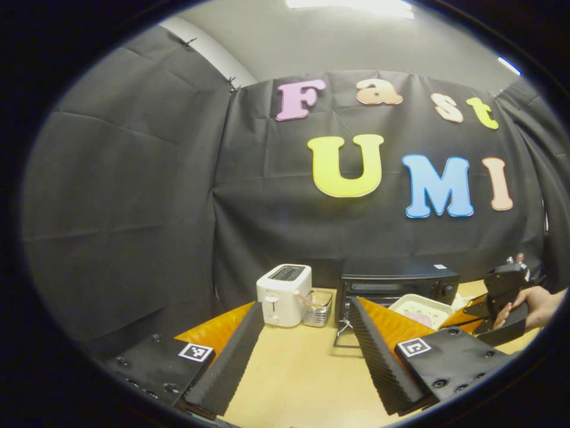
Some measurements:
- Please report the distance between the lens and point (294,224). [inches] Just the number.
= 33.9
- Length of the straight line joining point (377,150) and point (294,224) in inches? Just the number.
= 21.6
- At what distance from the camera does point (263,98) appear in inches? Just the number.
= 39.5
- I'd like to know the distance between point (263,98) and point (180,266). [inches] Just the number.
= 45.5
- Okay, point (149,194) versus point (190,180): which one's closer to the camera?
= point (149,194)
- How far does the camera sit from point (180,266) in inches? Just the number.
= 27.5
